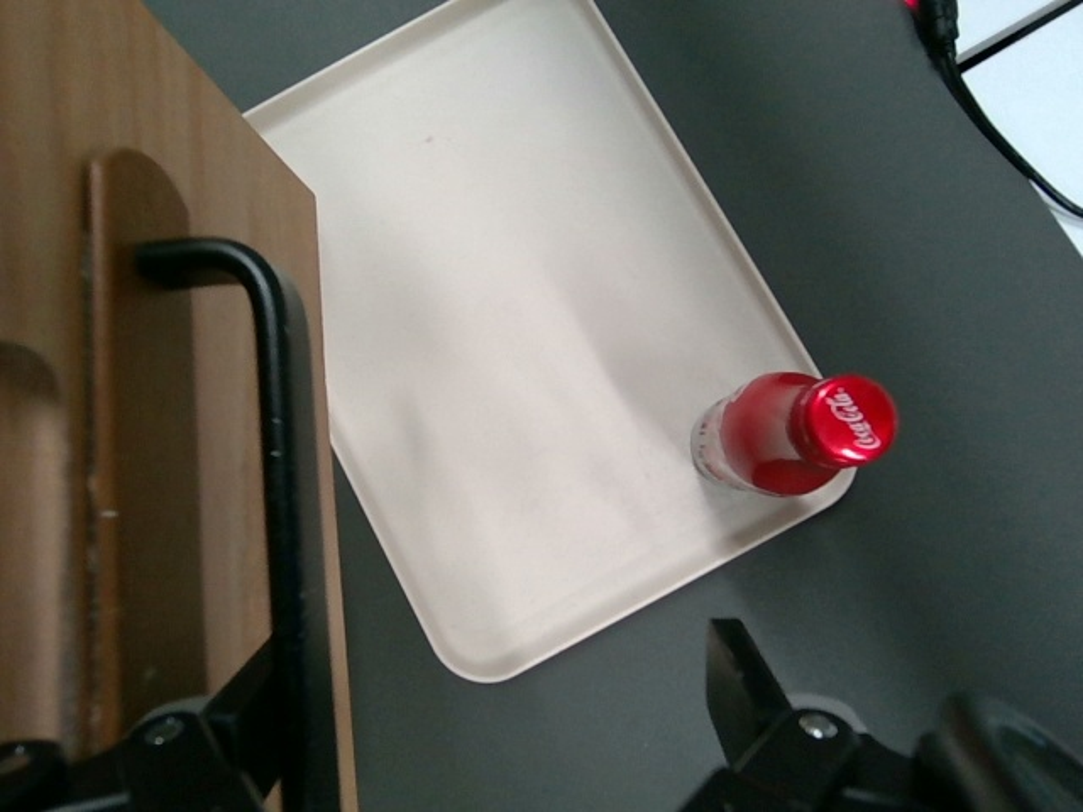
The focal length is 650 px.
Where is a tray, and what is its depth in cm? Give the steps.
Location: (544, 291)
Endpoints: (376, 45), (668, 591)
Size in the image = √((668 - 376)² + (591 - 45)²) = 619 px
True size ≈ 38.9 cm
Distance = focal length · true size / size in the image = 650 · 38.9 / 619 = 40.8 cm
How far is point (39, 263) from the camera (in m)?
0.120
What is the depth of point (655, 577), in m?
0.381
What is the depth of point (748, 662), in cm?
11.8
